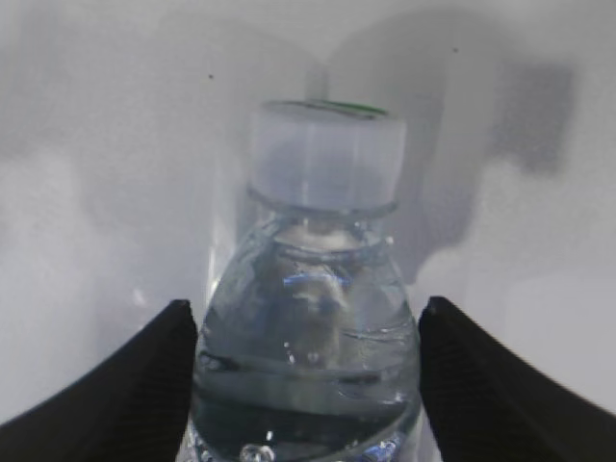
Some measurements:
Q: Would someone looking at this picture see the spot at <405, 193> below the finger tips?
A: no
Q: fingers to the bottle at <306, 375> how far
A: about 2.2 centimetres
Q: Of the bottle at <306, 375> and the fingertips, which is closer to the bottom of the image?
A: the bottle at <306, 375>
